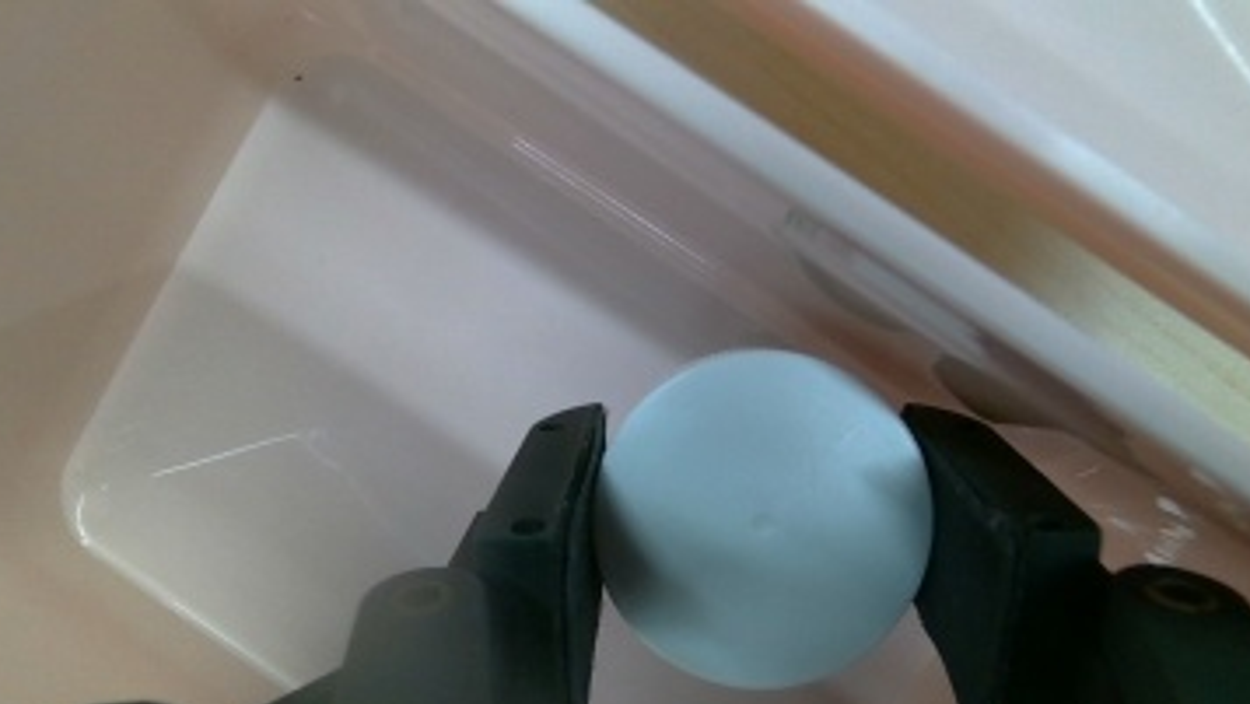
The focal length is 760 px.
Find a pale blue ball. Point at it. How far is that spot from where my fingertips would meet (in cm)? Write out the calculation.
Where the fingertips would meet: pixel (745, 463), depth ≈ 11.2 cm
Pale blue ball: pixel (761, 513), depth ≈ 8.7 cm
Ahead = object depth − fingertip depth = 8.7 − 11.2 = -2.5 cm
Right of the fingertips ≈ 0.0 cm
Down from the fingertips ≈ 0.4 cm
Straight-line distance = √(ahead² + right² + down²) = √((-2.5)² + 0.0² + 0.4²) = 2.5 cm
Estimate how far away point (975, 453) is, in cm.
8.8
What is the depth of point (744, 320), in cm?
17.6
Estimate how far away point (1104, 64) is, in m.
0.16
